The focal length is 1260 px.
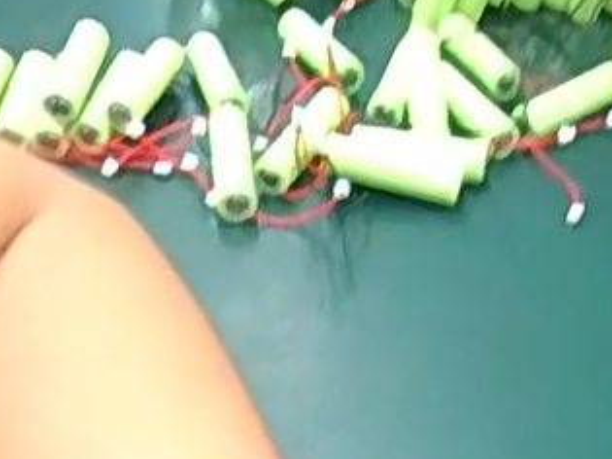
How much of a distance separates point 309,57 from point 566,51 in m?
0.111

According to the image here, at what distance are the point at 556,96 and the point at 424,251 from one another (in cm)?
9.6

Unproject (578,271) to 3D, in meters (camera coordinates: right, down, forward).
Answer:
(0.092, 0.014, 0.421)

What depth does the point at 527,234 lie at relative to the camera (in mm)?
434

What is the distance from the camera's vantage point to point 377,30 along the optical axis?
557 mm

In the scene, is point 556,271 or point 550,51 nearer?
point 556,271

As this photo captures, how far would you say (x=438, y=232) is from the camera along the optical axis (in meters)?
0.441

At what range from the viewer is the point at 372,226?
1.456 feet

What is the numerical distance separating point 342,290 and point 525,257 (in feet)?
0.207

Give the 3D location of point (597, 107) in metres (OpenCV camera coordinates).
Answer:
(0.113, -0.047, 0.488)

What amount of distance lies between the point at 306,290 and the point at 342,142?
0.057 m

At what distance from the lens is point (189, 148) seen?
0.465m

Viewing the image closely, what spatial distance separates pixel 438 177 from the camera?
44.9 cm

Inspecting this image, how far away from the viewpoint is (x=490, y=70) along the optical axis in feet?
1.630

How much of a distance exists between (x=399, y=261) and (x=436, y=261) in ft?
0.041

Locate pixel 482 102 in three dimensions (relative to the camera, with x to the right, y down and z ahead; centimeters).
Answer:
(6.8, -4.9, 48.7)

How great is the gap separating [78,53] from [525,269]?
19.9cm

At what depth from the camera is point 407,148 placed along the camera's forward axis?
453 millimetres

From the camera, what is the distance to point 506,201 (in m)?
0.447

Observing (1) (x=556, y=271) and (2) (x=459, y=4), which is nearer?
(1) (x=556, y=271)
